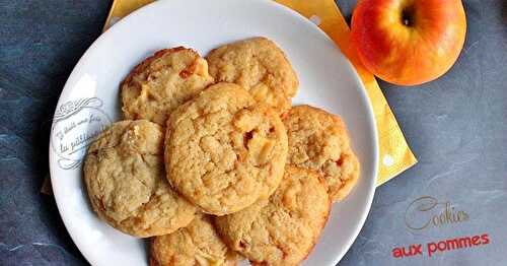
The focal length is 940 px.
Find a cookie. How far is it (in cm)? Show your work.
Pixel: (225, 149)
Endpoints: (220, 214), (229, 83)
Size in pixels = sqrt((229 - 220)^2 + (214 - 83)^2) = 131 px
Actual size ≈ 7.9 cm
Distance = focal length * actual size / size in pixels = 940 * 7.9 / 131 = 56.7 cm
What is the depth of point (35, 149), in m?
0.619
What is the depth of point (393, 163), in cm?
63.3
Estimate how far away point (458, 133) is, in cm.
65.2
